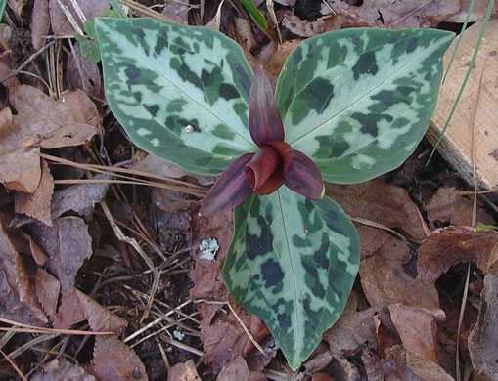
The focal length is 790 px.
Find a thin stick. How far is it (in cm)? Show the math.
Location: (117, 169)
Endpoints: (39, 153), (203, 187)
Apparent size = sqrt((203 - 39)^2 + (187 - 153)^2) = 167 px
Physical size ≈ 9.2 cm
Distance from the camera = focal length * physical size / apparent size = 790 * 9.2 / 167 = 43.5 cm
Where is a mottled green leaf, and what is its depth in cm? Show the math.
Location: (292, 267)
Endpoints: (282, 187), (297, 366)
Apparent size = sqrt((297 - 282)^2 + (366 - 187)^2) = 180 px
Physical size ≈ 9.1 cm
Distance from the camera = focal length * physical size / apparent size = 790 * 9.1 / 180 = 39.9 cm
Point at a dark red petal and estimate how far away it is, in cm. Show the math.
Location: (263, 111)
Endpoints: (257, 67), (267, 142)
Apparent size = sqrt((267 - 257)^2 + (142 - 67)^2) = 76 px
Physical size ≈ 3.4 cm
Distance from the camera = focal length * physical size / apparent size = 790 * 3.4 / 76 = 35.3 cm
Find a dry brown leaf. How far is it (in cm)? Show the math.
Location: (380, 205)
Endpoints: (325, 184), (424, 224)
Apparent size = sqrt((424 - 325)^2 + (224 - 184)^2) = 107 px
Physical size ≈ 5.7 cm
Distance from the camera = focal length * physical size / apparent size = 790 * 5.7 / 107 = 42.1 cm
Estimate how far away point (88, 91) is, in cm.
44.7
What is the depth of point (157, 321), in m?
0.436
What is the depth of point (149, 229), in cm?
44.9
